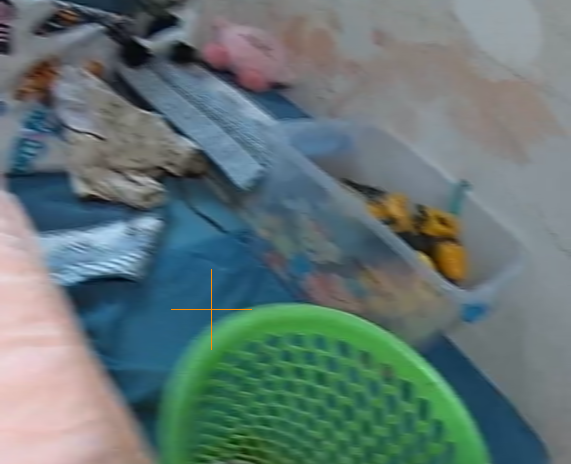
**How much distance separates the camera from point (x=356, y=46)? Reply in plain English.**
I'd estimate 100.6 cm.

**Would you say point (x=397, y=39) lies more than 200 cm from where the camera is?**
nope

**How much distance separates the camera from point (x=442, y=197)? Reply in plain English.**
Estimated at 91.4 cm.

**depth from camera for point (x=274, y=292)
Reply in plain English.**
I'd estimate 85.1 cm.

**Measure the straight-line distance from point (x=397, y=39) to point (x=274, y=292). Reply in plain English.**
Close to 57.3 cm.

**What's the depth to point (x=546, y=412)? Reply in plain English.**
Maybe 82.7 cm.

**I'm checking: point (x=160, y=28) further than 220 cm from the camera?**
nope

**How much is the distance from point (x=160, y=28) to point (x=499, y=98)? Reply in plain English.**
I'd say 79.1 cm.

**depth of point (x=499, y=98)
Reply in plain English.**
It's roughly 82.0 cm from the lens.

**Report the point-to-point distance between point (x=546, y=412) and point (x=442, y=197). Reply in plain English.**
About 46.9 cm, straight-line.

